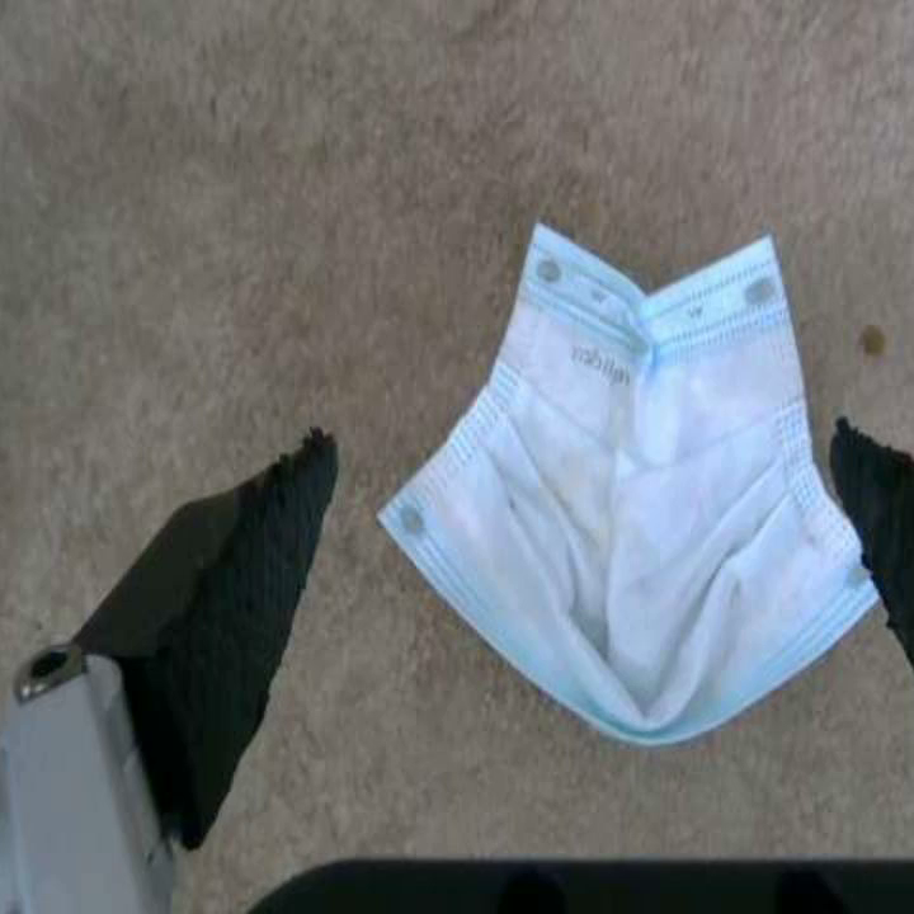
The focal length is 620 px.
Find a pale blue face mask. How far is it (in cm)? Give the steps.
Pixel: (625, 518)
Edges: (400, 545), (806, 425)
Apparent size = sqrt((806 - 400)^2 + (545 - 425)^2) = 423 px
Actual size ≈ 12.1 cm
Distance = focal length * actual size / apparent size = 620 * 12.1 / 423 = 17.7 cm
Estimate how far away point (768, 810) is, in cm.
17.6
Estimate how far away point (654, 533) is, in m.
0.178
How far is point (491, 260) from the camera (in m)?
0.203
